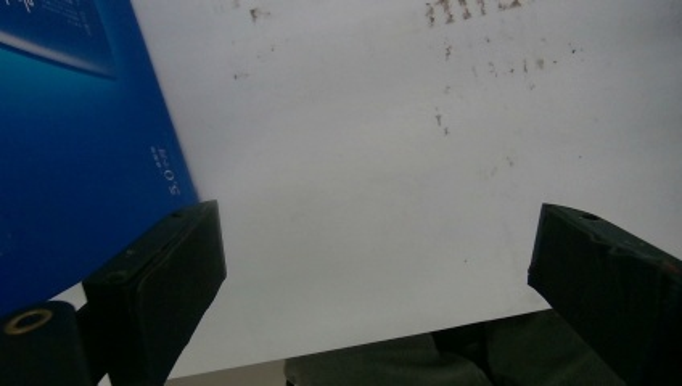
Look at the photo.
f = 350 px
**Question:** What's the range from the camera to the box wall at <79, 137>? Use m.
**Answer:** 0.161

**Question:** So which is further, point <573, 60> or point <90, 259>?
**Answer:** point <573, 60>

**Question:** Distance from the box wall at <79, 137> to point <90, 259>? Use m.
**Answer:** 0.057

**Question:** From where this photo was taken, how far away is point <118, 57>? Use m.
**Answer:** 0.204

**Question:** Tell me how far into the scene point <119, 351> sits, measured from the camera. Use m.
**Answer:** 0.064

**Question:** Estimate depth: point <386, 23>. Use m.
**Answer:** 0.233

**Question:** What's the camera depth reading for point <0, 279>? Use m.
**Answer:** 0.114

